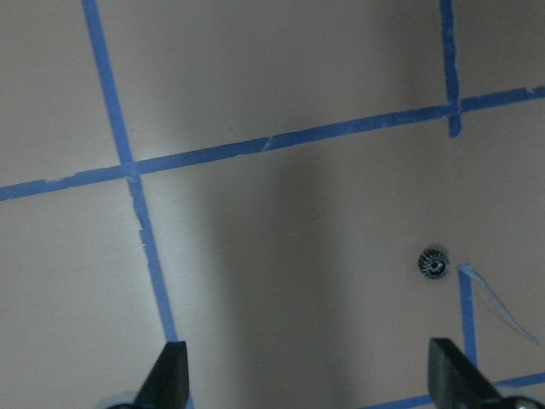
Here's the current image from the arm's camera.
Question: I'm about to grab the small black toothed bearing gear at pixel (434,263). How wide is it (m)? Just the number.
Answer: 0.025

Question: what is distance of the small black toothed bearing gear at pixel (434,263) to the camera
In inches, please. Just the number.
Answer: 12.3

